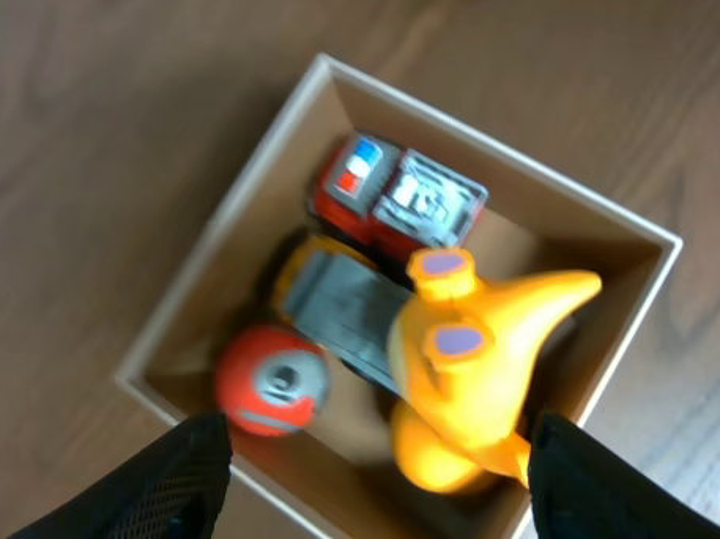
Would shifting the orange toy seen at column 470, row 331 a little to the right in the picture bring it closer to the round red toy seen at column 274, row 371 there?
no

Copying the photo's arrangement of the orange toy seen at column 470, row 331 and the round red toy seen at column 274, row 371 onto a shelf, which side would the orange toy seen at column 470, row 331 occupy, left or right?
right

